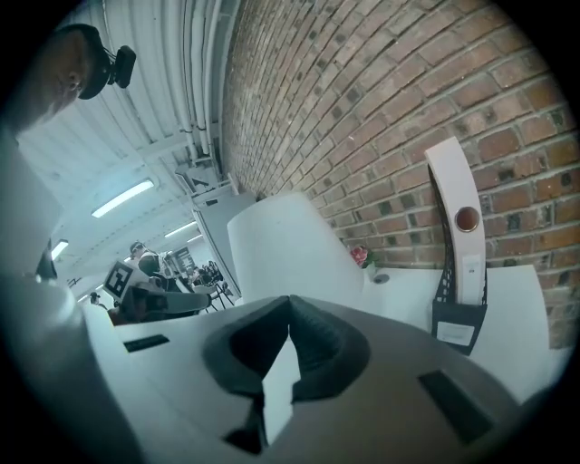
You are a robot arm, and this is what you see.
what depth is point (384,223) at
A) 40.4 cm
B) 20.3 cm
A) 40.4 cm
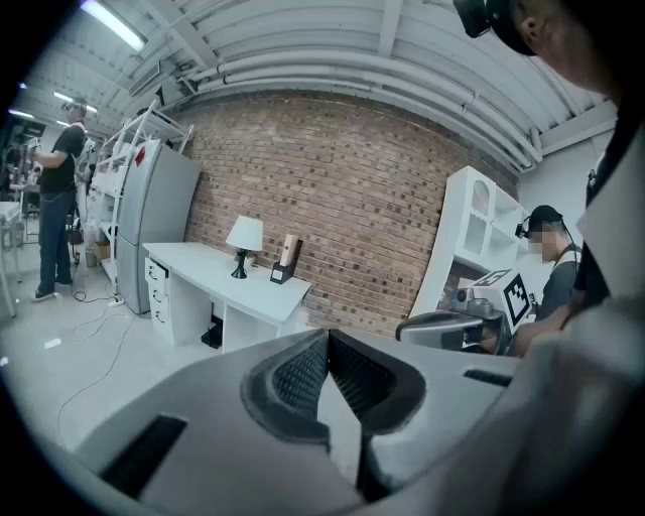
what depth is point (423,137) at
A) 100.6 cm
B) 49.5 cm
A) 100.6 cm
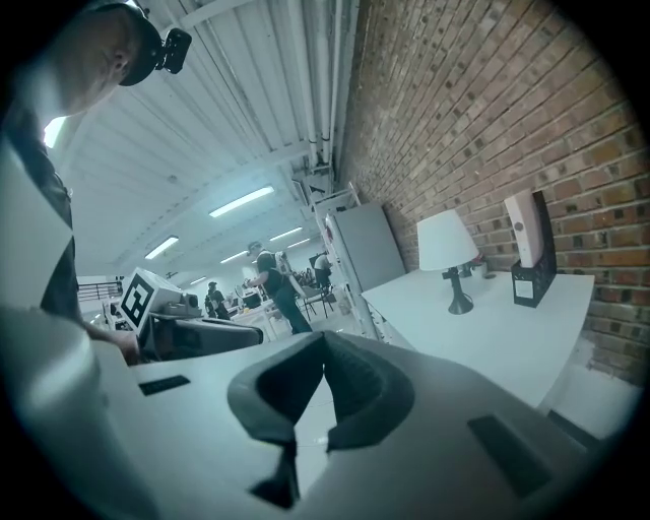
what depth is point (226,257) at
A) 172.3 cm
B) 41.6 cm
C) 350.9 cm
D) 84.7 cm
C) 350.9 cm
